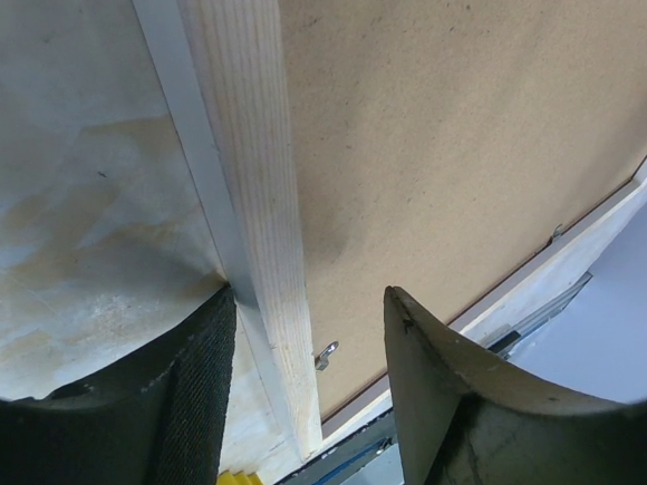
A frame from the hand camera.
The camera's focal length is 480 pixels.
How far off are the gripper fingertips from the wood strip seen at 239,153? 6.4 cm
